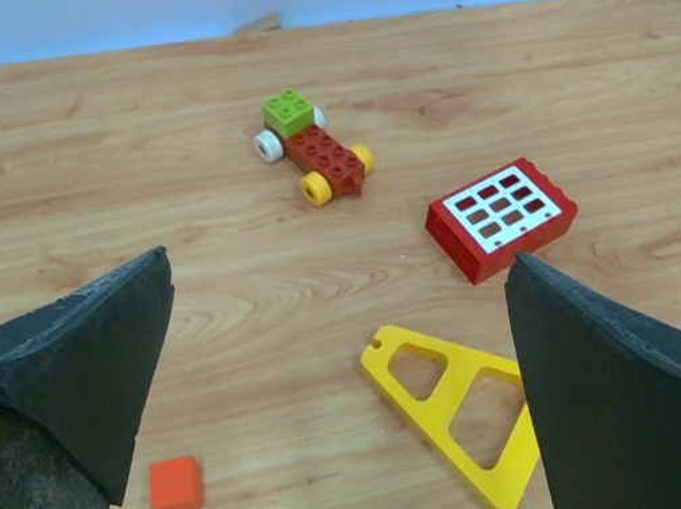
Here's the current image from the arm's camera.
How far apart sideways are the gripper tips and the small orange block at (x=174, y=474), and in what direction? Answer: 96 millimetres to the left.
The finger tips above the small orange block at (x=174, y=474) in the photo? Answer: Yes.
